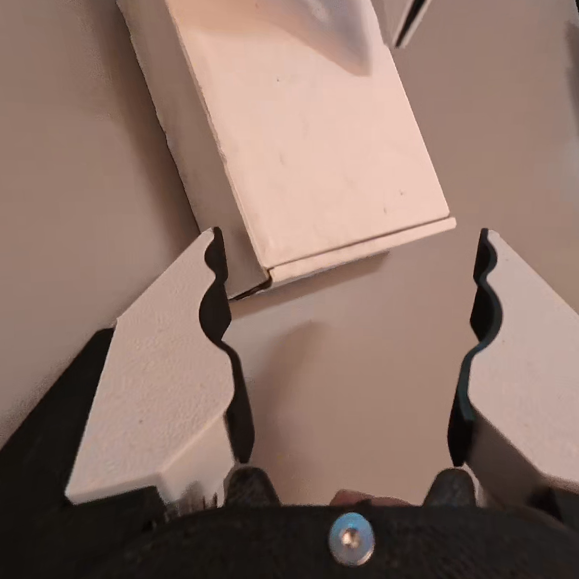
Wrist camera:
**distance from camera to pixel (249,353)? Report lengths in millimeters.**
Somewhere near 196 mm.

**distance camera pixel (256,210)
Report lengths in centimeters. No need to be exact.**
Approximately 15 cm.

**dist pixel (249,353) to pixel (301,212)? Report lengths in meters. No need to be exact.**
About 0.08 m apart.

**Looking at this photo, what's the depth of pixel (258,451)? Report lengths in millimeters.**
Depth: 190 mm.

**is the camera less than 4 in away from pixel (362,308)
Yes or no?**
No.

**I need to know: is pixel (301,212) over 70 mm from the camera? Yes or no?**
Yes.

